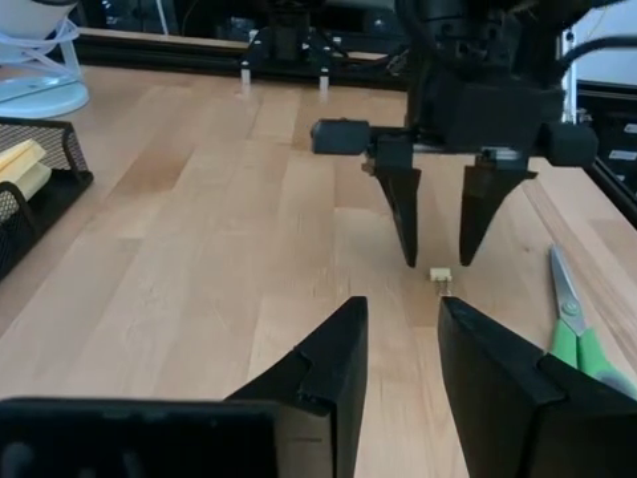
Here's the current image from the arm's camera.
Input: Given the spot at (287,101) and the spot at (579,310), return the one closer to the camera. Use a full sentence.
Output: Weighing the spot at (287,101) against the spot at (579,310) for camera distance, the nearer is the spot at (579,310).
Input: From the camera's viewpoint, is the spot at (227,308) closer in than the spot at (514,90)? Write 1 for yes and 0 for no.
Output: 0
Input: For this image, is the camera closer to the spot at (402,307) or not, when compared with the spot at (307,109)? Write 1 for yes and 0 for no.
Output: 1
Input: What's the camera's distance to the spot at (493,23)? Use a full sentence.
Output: The distance between the lens and the spot at (493,23) is 23.9 cm.
